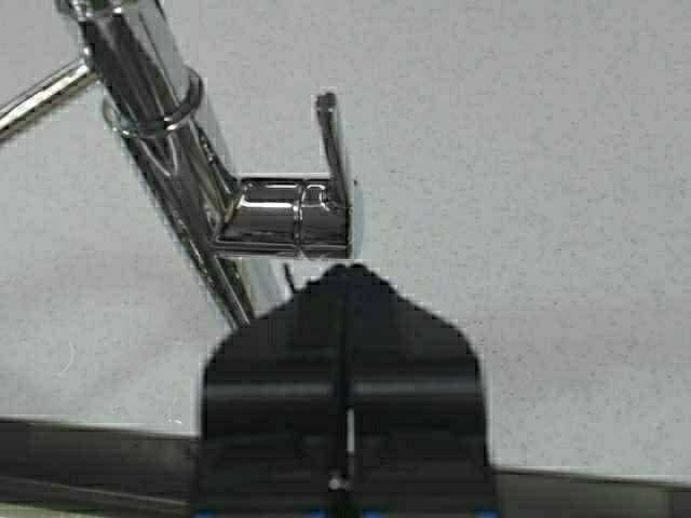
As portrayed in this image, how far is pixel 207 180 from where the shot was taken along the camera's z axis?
0.530 feet

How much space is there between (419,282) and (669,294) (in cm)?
9.4

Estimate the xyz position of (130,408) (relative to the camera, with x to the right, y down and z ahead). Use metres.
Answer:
(-0.092, 0.063, 0.260)

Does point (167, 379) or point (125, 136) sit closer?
point (125, 136)

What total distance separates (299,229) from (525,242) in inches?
5.21

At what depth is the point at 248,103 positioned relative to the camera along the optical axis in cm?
33.2

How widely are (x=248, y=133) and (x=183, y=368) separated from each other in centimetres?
11.6

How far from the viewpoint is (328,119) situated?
0.462 ft

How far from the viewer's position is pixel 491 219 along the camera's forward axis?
284 millimetres

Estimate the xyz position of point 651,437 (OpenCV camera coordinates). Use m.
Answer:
(0.093, 0.066, 0.234)

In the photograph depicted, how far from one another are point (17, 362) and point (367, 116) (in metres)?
0.181

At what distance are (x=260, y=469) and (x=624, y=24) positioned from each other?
318mm

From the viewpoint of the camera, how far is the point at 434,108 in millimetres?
319

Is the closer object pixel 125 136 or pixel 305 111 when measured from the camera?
pixel 125 136

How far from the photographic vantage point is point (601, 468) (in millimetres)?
231

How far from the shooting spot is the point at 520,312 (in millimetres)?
262

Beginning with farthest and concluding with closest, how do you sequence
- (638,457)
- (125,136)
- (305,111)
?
(305,111), (638,457), (125,136)

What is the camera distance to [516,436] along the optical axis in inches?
9.42

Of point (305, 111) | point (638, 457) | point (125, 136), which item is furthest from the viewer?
point (305, 111)

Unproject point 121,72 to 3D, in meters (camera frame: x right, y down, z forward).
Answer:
(-0.049, -0.033, 0.132)

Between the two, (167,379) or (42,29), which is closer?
(167,379)

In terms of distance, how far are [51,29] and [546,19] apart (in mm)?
264

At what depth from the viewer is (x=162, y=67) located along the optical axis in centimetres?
13.7
